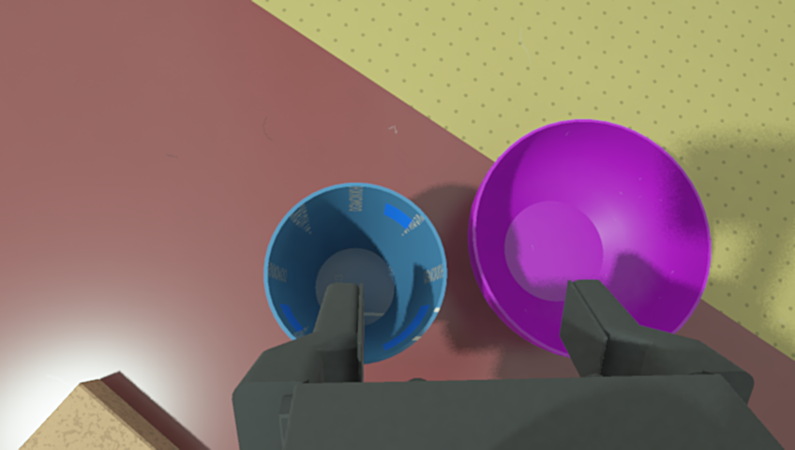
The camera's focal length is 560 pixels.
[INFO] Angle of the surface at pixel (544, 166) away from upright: 40°
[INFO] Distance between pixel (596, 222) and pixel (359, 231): 105 millimeters
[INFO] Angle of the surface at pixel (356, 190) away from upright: 4°
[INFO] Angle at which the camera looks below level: 79°
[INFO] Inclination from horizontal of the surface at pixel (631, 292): 46°
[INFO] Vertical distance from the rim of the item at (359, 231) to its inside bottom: 68 millimeters
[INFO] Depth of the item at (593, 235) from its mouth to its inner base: 40 millimeters
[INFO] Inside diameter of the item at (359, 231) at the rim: 51 millimeters
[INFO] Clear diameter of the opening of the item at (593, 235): 86 millimeters
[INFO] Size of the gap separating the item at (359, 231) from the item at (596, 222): 18 millimeters
